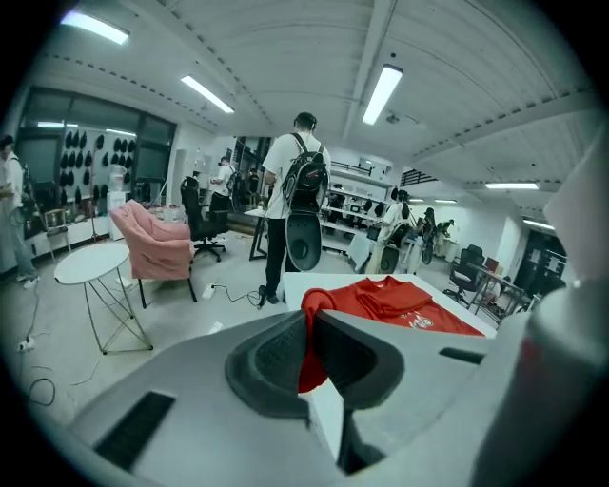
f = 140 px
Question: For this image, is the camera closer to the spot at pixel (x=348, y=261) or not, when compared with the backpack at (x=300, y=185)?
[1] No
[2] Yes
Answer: 1

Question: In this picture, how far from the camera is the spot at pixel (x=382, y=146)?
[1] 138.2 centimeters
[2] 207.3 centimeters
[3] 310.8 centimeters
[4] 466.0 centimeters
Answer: 3

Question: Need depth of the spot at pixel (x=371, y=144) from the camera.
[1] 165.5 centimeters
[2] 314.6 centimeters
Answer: 2

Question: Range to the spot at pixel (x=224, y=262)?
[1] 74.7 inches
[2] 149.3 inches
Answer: 1

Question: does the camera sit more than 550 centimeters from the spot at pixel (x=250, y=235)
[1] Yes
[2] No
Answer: 2

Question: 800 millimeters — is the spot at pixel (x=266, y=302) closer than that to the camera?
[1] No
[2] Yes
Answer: 1

